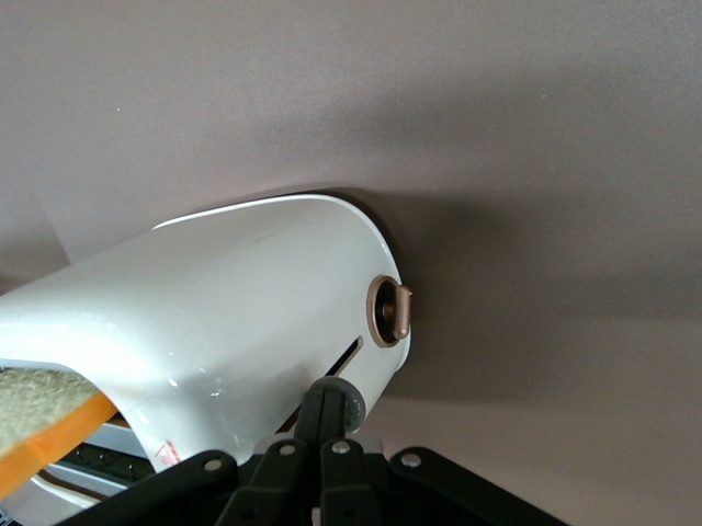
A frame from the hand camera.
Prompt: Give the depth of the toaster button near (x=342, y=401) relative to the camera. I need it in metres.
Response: It's about 0.142 metres away.

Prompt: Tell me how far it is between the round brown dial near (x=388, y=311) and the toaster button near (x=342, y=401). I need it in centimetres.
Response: I'd say 9.5 centimetres.

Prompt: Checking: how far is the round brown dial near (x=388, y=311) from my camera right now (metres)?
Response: It's 0.232 metres away.

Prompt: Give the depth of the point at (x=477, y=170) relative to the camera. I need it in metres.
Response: It's 0.224 metres away.

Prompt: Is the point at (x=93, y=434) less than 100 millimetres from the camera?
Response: no

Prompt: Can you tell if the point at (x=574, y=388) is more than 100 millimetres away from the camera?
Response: yes

